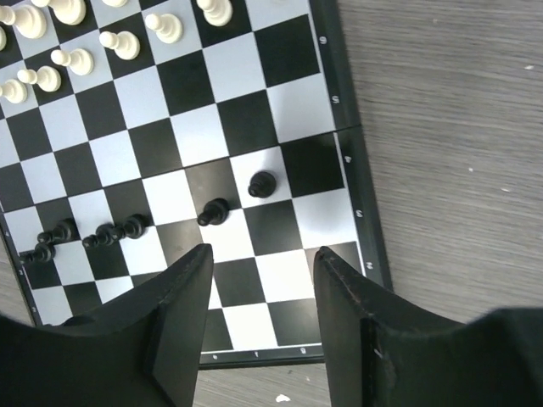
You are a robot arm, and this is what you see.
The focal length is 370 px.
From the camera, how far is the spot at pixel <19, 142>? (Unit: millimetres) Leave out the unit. 257
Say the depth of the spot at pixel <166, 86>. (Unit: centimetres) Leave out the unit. 22.2
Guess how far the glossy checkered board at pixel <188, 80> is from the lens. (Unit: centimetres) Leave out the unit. 21.8
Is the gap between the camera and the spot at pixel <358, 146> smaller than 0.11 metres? Nope
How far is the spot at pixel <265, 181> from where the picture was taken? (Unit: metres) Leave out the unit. 0.215
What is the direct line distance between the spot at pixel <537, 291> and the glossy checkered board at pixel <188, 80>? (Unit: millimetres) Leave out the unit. 237
